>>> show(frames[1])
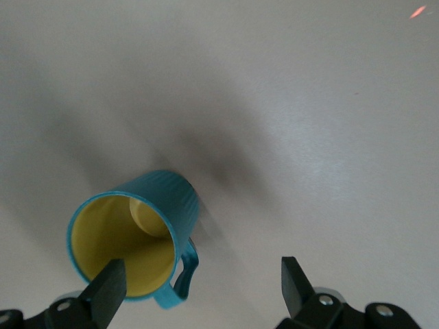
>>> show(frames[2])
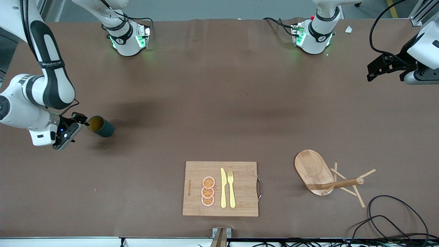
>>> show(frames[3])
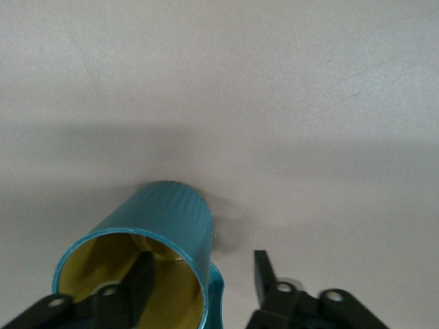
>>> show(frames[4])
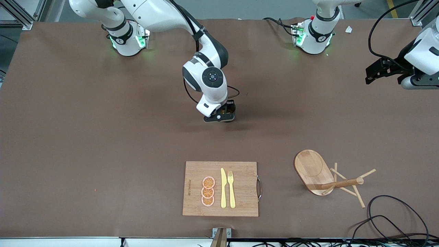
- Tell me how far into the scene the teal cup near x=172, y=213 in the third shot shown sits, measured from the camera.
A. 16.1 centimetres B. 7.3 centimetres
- A.
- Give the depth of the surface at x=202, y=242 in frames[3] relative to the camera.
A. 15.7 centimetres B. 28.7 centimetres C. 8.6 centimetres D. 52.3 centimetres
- A.
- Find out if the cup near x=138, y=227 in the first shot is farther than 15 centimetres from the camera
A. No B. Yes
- B.
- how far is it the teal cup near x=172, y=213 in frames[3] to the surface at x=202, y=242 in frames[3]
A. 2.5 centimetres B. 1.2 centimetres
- A.
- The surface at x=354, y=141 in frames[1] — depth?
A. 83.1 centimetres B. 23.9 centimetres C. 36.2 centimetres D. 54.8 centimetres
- B.
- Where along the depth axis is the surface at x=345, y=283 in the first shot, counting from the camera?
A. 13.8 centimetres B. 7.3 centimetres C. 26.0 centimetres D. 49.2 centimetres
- C.
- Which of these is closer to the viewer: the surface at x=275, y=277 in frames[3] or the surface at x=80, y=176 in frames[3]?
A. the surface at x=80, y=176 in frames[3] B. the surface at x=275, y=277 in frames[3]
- B.
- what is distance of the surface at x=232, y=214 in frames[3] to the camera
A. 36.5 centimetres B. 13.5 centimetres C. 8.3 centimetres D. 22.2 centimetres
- D.
